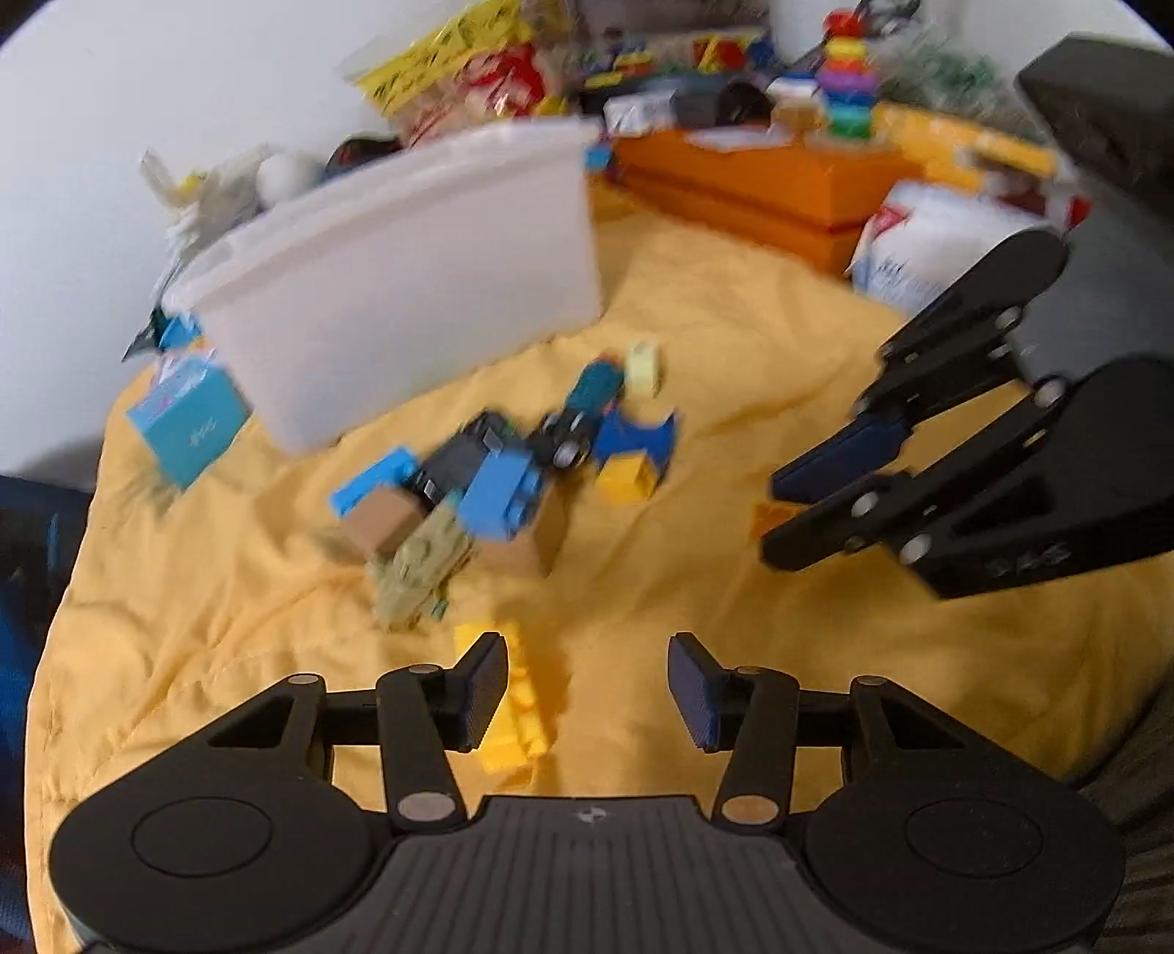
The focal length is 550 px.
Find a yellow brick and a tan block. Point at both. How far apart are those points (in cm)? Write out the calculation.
Yellow brick: at (629, 478), depth ≈ 23.5 cm
Tan block: at (385, 518), depth ≈ 22.9 cm
Difference in the image plane ≈ 10.8 cm
Depth difference = 23.5 - 22.9 = 0.6 cm
Straight-line distance = √(difference in the image plane² + depth difference²) = √(10.8² + 0.6²) = 10.8 cm
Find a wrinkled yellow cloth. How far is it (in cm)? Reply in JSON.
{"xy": [218, 591], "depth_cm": 24.6}
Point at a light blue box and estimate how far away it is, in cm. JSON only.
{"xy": [189, 419], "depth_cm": 32.4}
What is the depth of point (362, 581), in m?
0.239
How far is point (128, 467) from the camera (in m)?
0.358
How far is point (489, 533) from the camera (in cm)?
20.3
